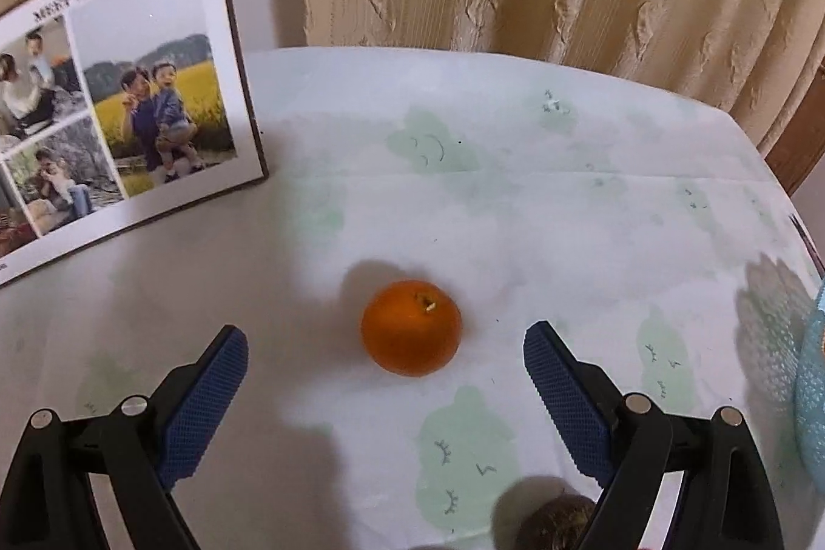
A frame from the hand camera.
| camera-to-round orange tangerine at [410, 327] distance | 0.130 meters |
| camera-to-white cloth-covered table at [571, 211] distance | 0.208 meters |
| the round orange tangerine at [410, 327] breadth | 0.038 meters |
